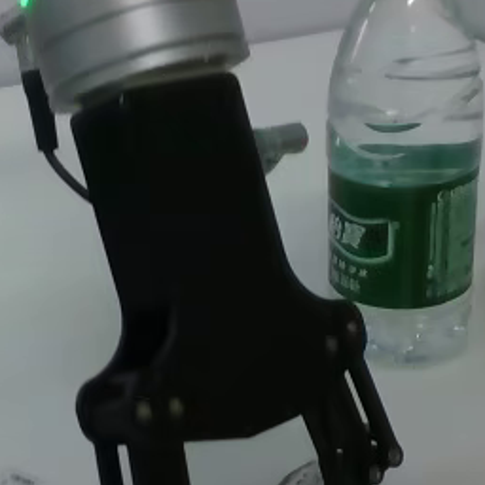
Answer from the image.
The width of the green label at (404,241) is 2.2 inches.
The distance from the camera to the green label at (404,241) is 17.6 inches.
